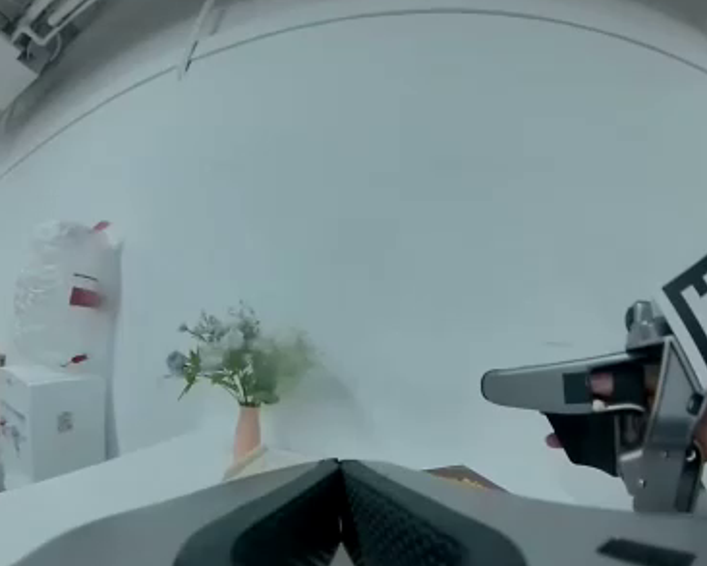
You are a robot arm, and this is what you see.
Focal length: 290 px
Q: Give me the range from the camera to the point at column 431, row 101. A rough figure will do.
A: Seen from the camera, the point at column 431, row 101 lies at a depth of 29 inches.
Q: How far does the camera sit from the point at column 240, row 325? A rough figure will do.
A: The camera sees the point at column 240, row 325 at a depth of 21 inches.
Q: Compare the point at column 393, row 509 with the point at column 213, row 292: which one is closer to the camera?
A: Of the point at column 393, row 509 and the point at column 213, row 292, nearest the camera position is the point at column 393, row 509.
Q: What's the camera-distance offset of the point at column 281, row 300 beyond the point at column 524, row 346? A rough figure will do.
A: Along the viewing axis, the point at column 281, row 300 lies beyond the point at column 524, row 346 by 5 inches.
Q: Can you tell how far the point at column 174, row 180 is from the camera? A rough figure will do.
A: The depth of the point at column 174, row 180 is 35 inches.
